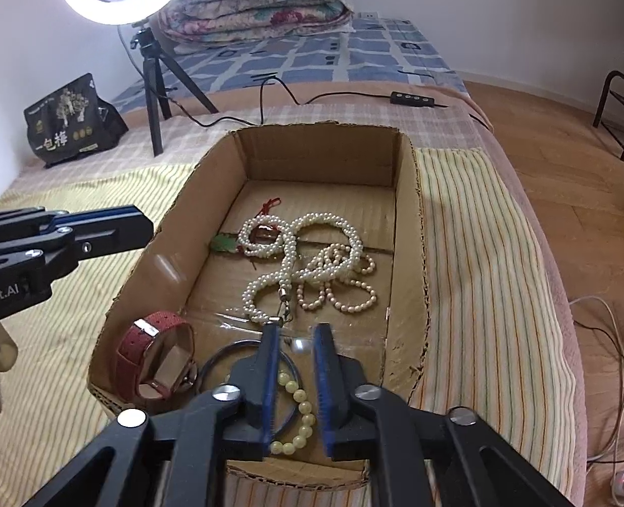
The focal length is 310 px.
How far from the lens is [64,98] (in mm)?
383

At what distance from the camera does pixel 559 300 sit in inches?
8.25

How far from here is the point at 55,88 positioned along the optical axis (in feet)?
1.78

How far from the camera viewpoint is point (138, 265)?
0.18 m

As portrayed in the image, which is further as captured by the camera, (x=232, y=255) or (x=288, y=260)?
(x=232, y=255)

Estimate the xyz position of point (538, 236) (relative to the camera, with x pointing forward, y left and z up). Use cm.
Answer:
(26.0, -23.6, 1.7)

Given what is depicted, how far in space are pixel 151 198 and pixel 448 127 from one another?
15.25 inches

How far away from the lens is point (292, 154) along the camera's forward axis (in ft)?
0.94

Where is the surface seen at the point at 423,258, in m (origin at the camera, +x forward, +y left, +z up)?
(0.161, -0.060, -0.003)

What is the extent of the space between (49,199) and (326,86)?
0.52 meters

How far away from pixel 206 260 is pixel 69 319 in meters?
0.16

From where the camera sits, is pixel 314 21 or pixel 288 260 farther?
pixel 314 21

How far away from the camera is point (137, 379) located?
0.465 feet

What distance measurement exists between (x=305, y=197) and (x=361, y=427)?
0.24 metres

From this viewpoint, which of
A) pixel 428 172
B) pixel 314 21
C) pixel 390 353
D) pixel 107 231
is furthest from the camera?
pixel 314 21

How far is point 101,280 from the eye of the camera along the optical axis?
256 millimetres

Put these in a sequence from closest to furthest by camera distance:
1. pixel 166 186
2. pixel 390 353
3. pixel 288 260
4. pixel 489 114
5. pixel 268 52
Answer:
pixel 390 353
pixel 288 260
pixel 166 186
pixel 268 52
pixel 489 114

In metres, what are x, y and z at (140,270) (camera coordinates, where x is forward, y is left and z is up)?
(0.184, 0.113, -0.011)

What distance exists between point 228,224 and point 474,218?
0.735ft

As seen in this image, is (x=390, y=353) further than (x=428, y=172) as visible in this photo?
No

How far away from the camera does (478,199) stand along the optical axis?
26.7 cm

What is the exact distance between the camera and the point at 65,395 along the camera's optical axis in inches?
7.14

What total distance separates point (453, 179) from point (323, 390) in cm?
27.6
